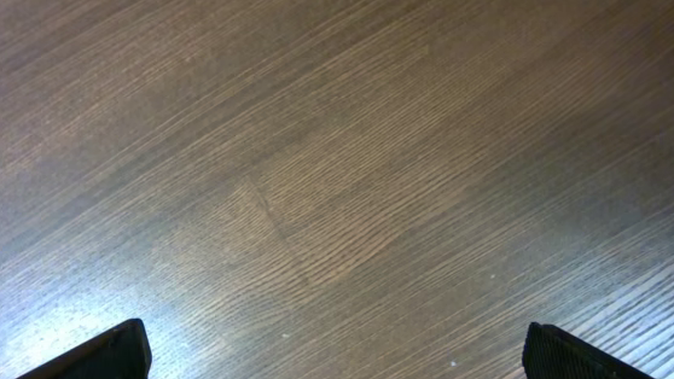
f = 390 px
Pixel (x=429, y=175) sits 28.4 cm from the camera.
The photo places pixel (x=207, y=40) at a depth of 31.3 cm.
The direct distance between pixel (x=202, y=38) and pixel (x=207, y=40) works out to 0.5 cm.
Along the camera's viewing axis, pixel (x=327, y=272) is 28.3 cm out.
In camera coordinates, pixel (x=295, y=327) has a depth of 28.1 cm.
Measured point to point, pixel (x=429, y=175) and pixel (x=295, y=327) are 14.7 cm apart.
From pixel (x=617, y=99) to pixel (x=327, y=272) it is 24.5 cm.
